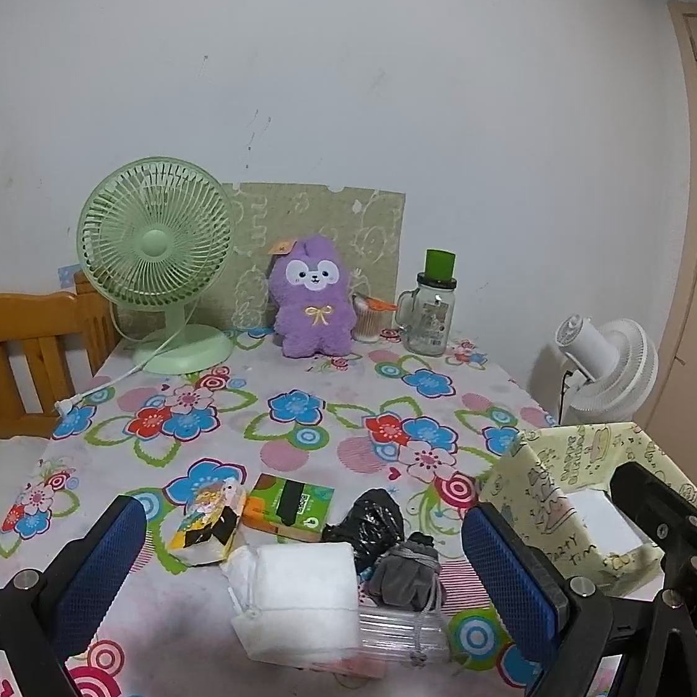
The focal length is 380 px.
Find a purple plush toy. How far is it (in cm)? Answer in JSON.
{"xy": [312, 304], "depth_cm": 62.1}
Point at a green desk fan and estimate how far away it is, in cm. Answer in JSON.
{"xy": [158, 267], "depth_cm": 45.5}
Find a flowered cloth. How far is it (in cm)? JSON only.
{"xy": [235, 416], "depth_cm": 48.7}
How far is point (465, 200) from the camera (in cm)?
67.0
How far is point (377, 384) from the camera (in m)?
0.574
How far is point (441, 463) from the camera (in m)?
0.413
